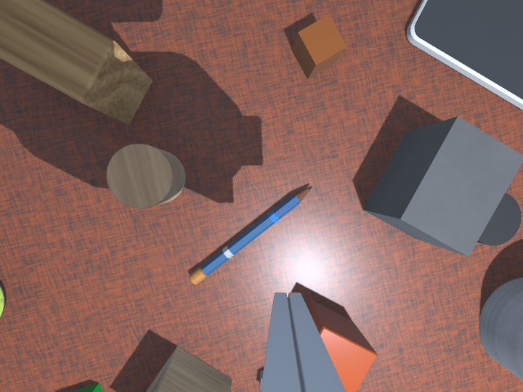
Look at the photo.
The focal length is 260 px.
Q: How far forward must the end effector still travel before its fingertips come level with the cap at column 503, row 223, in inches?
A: approx. 4.1 inches
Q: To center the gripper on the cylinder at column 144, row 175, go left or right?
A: left
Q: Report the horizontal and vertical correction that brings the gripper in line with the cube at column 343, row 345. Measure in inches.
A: right by 1.7 inches and down by 2.5 inches
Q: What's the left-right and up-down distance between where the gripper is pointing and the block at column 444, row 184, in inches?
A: right by 4.0 inches and up by 1.7 inches
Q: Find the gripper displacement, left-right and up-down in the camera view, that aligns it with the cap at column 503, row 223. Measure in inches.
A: right by 7.2 inches and up by 0.2 inches
